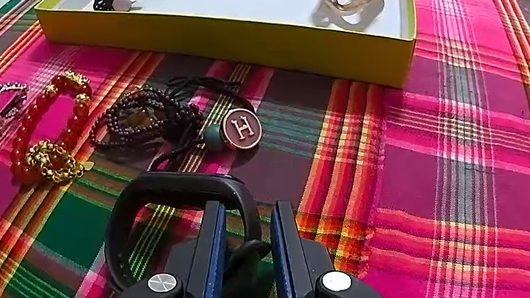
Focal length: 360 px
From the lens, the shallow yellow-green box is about 186 mm away.
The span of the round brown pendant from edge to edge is 20 mm.
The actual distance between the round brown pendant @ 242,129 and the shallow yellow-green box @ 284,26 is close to 61 mm.
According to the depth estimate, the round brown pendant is 171 mm from the camera.
